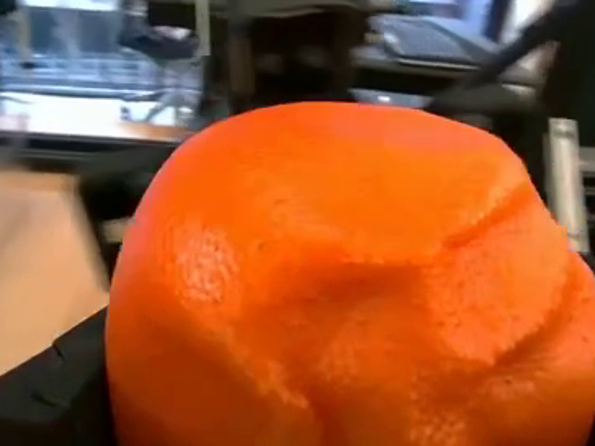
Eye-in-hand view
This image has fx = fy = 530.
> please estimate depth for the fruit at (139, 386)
6.5 centimeters
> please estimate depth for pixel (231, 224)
6.6 centimeters
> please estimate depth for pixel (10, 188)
57.4 centimeters
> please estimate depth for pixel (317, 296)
6.2 centimeters
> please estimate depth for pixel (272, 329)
6.1 centimeters
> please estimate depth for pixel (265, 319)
6.1 centimeters
